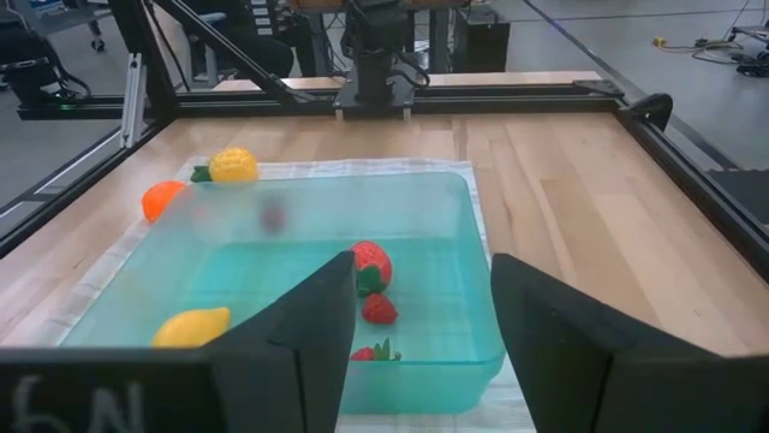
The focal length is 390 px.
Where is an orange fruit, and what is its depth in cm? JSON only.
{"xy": [159, 196], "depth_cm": 40.1}
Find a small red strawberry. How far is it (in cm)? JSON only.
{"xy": [380, 313], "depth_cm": 29.1}
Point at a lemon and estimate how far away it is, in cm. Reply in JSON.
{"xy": [194, 326], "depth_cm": 26.0}
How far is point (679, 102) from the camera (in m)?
2.636
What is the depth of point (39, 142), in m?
2.756
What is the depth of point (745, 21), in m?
3.673
